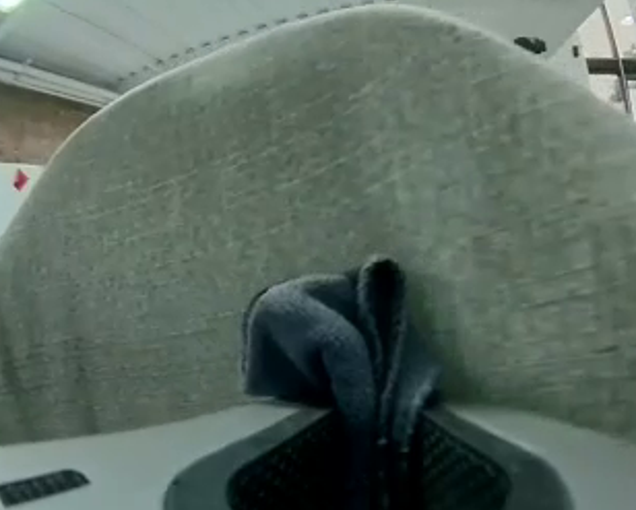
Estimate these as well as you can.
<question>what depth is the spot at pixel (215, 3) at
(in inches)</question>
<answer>That's 101 in.</answer>
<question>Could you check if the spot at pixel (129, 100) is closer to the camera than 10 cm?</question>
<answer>Nope</answer>
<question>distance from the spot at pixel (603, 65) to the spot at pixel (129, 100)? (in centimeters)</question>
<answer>Approximately 674 cm.</answer>
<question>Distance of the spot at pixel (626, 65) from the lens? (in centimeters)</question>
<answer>Somewhere near 320 cm.</answer>
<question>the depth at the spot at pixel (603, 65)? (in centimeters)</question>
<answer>Depth: 340 cm.</answer>
